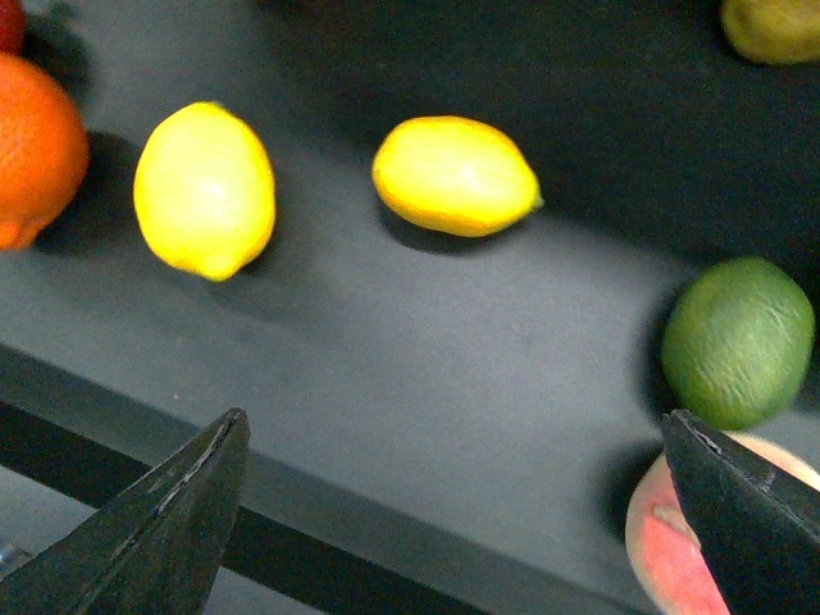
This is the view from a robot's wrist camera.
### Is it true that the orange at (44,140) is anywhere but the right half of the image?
yes

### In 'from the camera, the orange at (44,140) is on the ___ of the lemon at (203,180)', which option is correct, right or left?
left

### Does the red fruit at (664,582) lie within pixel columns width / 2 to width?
yes

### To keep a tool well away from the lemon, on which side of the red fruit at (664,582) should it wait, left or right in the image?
right

